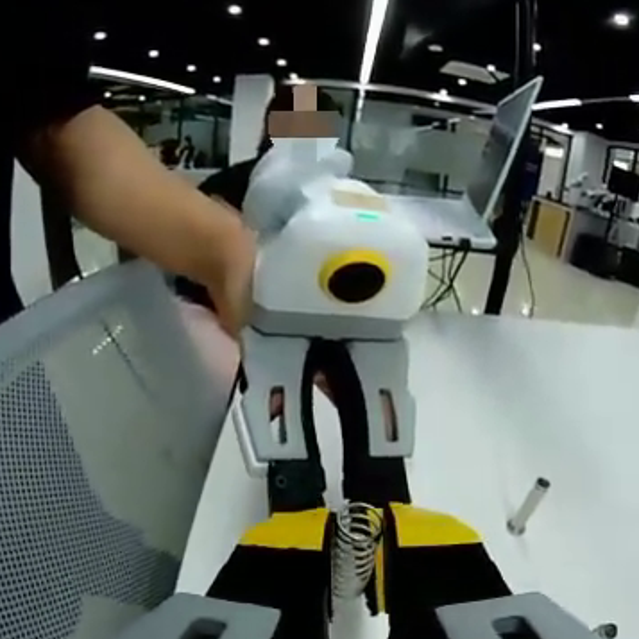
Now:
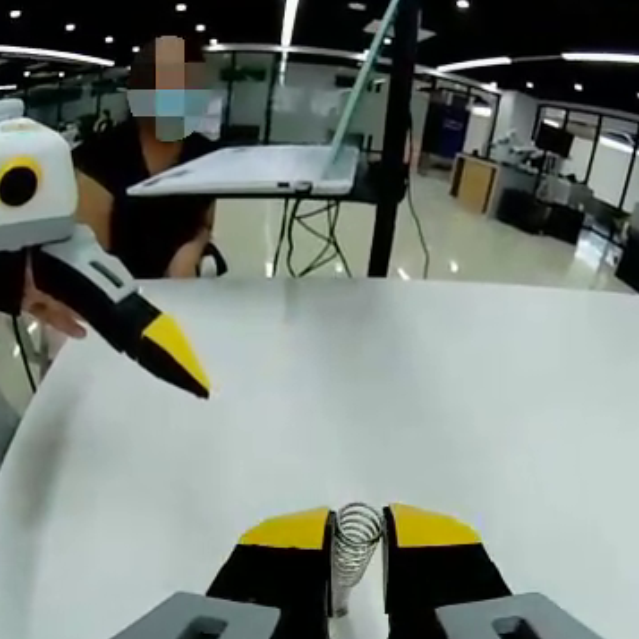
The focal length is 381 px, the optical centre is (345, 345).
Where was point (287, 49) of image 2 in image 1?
[365, 86]
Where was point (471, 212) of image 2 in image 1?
[547, 255]
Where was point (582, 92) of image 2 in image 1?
out of view
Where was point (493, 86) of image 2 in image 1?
[564, 127]
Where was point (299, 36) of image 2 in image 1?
[378, 75]
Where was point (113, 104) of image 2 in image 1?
[194, 131]
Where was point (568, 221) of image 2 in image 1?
[638, 265]
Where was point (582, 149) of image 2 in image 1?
out of view
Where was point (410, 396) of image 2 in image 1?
[540, 403]
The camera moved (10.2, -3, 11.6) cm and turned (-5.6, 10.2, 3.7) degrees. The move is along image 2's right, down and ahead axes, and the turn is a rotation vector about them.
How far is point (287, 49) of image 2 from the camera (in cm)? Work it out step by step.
In image 1: (365, 86)
Lens distortion: too large to triangulate
Depth by eye: about 447.8 cm
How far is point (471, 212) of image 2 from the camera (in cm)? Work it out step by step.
In image 1: (547, 255)
Lens distortion: too large to triangulate
Depth by eye: about 489.4 cm
